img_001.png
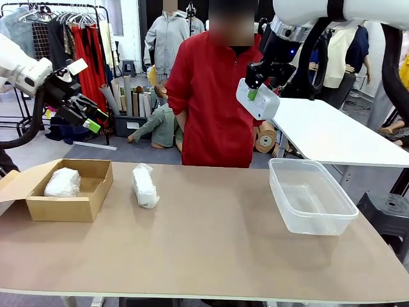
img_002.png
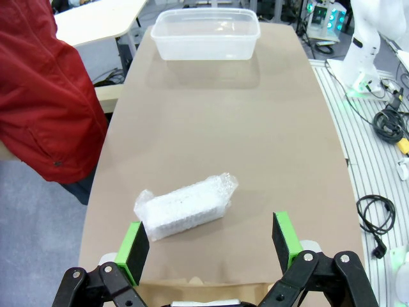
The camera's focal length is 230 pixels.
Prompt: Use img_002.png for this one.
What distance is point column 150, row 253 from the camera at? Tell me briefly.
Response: Estimated at 41.4 centimeters.

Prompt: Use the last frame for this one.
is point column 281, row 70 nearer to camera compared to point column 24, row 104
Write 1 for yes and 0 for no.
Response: 0

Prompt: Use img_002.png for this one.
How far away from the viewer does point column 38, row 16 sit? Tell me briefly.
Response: I'd estimate 36.0 centimeters.

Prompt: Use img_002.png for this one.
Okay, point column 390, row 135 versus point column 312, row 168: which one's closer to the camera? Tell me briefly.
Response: Closer: point column 312, row 168

